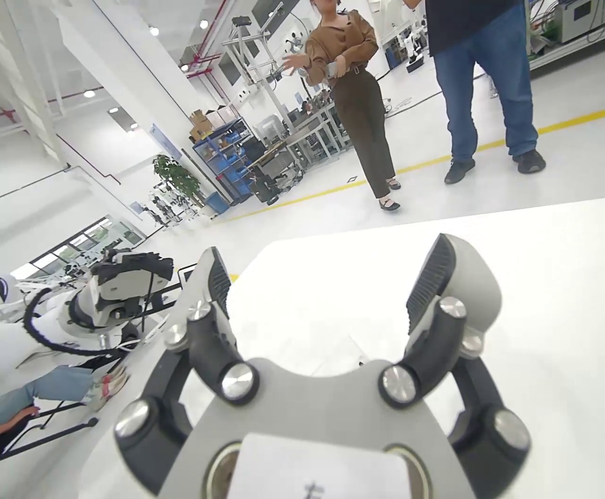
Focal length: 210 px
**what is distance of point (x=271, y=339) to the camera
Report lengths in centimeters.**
37.8 centimeters.

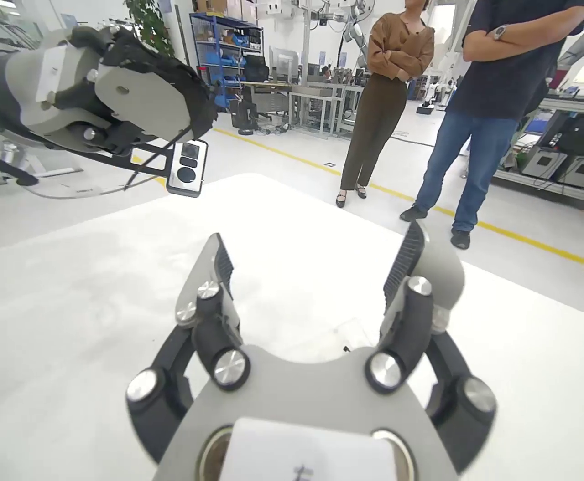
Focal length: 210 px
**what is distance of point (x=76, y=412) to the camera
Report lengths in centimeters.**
17.5 centimeters.

